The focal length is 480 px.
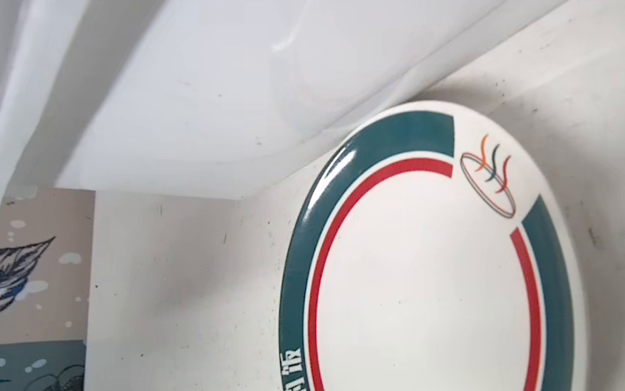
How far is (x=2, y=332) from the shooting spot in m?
0.76

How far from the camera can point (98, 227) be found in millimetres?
752

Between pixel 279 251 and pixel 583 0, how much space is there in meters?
0.22

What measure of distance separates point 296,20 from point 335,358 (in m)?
0.16

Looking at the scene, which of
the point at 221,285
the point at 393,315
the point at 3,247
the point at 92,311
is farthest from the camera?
the point at 3,247

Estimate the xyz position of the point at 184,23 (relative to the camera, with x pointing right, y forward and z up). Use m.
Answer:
(-0.034, 0.153, 0.045)

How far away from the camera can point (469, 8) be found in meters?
0.15

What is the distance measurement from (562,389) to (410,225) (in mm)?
99

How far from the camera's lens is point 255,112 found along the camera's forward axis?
0.699 ft

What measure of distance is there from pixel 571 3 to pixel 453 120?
58 millimetres

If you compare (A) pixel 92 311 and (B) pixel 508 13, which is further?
(A) pixel 92 311

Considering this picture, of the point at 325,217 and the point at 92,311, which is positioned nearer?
the point at 325,217

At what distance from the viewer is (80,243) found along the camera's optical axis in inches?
32.64

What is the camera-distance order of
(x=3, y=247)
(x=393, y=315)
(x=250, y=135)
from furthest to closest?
(x=3, y=247), (x=250, y=135), (x=393, y=315)

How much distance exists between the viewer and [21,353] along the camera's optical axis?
0.76 m

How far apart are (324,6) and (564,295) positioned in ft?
0.36

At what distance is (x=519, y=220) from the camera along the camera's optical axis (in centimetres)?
16.1

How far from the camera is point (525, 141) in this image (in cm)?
17.1

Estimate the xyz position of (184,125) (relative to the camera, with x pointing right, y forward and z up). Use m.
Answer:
(-0.050, 0.222, 0.026)

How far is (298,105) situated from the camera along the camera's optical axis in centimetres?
21.0

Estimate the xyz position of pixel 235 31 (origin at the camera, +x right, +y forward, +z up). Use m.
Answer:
(-0.021, 0.159, 0.045)

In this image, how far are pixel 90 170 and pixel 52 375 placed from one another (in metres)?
0.62

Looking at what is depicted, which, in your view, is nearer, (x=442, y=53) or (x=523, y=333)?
(x=523, y=333)
